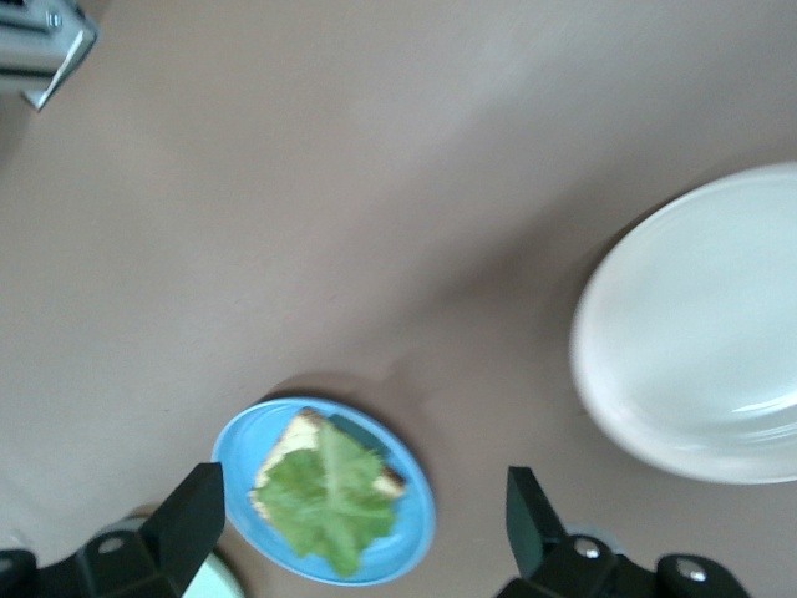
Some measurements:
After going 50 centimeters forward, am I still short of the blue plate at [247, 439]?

no

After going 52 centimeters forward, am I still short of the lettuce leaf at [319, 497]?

no

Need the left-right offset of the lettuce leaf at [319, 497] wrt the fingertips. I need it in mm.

left: 55

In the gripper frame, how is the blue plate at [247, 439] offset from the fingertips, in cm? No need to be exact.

left: 12; down: 9; forward: 25

